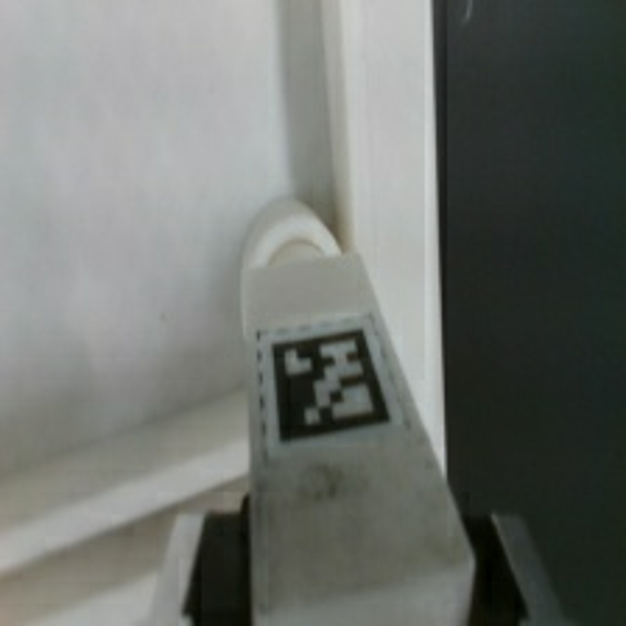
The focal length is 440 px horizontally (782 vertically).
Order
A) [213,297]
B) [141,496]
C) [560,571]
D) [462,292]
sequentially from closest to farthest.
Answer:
[141,496] < [213,297] < [462,292] < [560,571]

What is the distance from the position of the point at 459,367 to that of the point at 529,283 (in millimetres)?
34

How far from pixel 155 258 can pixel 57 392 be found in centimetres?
4.1

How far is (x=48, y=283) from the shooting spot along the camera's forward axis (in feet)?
0.465

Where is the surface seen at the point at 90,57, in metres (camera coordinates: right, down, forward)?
(-0.069, -0.043, 0.135)

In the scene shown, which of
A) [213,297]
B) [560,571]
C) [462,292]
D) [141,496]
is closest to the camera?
[141,496]

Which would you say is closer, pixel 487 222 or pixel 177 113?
pixel 177 113

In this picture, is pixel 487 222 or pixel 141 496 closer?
pixel 141 496

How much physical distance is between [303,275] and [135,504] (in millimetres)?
68

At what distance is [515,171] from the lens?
170 millimetres

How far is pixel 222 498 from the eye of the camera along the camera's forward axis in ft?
0.458

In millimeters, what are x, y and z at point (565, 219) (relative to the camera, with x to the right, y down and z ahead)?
(99, -20, 177)

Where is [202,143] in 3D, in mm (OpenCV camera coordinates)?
(-38, -30, 145)

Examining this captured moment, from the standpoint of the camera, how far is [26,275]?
14.0 cm

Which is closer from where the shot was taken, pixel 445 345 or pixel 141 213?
pixel 141 213

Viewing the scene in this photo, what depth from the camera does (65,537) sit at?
4.97 inches

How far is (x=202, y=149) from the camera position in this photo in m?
0.145

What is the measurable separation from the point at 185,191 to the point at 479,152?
0.351 ft

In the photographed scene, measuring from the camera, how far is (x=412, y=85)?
0.424 feet

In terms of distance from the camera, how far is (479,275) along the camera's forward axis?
17.3cm

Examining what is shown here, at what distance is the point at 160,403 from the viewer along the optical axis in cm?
15.3

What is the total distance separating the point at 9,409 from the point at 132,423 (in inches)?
1.50

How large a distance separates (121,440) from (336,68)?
0.099 metres
